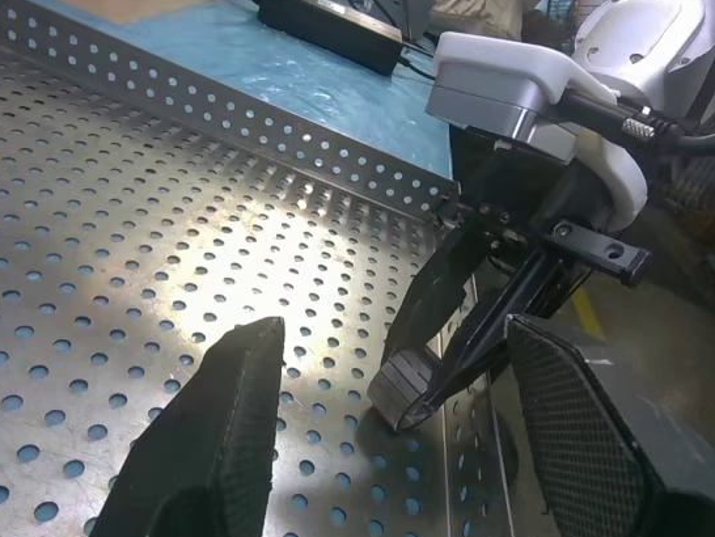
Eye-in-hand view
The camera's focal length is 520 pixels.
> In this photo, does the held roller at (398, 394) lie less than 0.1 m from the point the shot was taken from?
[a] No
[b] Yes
[a] No
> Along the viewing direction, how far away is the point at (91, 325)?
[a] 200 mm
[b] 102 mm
[a] 200 mm
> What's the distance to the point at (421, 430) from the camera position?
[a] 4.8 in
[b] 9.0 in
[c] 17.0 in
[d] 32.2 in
[b] 9.0 in
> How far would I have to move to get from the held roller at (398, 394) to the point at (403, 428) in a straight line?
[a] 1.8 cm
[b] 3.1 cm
[a] 1.8 cm
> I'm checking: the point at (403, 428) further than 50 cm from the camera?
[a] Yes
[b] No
[b] No
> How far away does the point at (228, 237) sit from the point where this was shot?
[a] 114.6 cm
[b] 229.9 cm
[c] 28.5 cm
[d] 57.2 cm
[c] 28.5 cm
